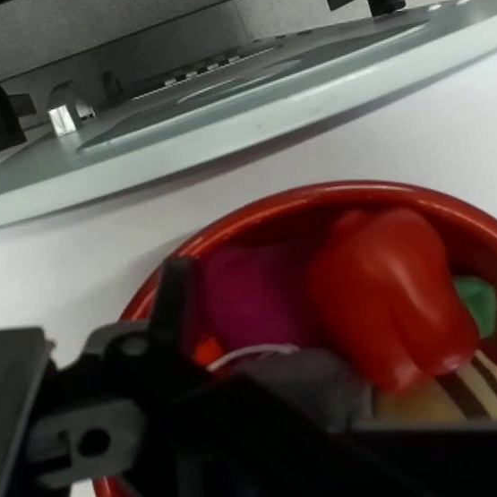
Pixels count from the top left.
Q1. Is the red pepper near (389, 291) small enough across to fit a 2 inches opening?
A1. yep

